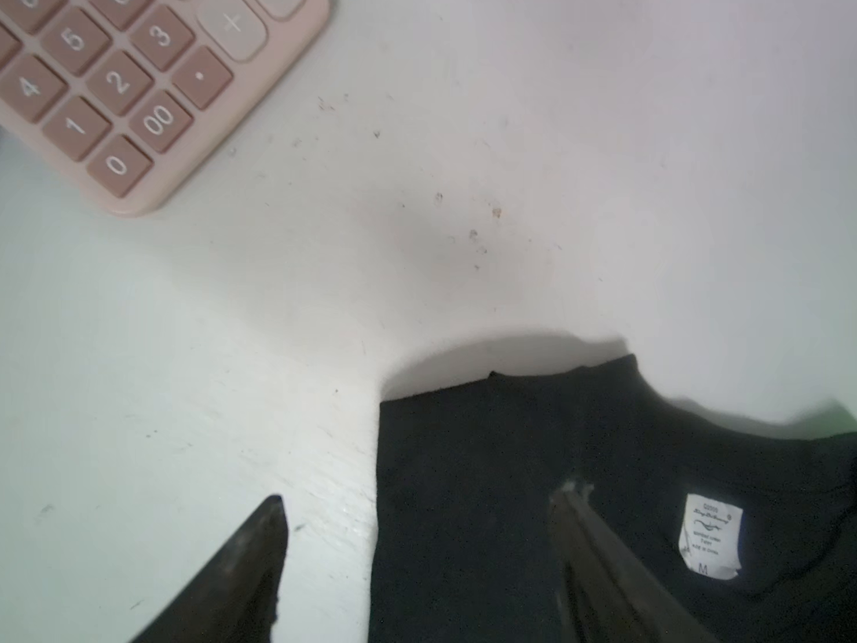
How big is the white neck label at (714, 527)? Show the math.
Real size ≈ 3.7 cm
Edge pixels: (706, 575), (719, 501)
Size in pixels = √((719 - 706)² + (575 - 501)²) = 75 px
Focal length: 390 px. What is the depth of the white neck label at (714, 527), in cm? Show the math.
Depth = focal length · real size / size in pixels = 390 · 3.7 / 75 = 19.2 cm
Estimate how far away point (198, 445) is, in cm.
16.5
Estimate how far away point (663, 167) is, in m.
0.189
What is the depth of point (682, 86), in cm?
18.8
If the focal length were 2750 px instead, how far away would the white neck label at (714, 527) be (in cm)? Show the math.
Depth = focal length · real size / size in pixels = 2750 · 3.7 / 75 = 135.7 cm
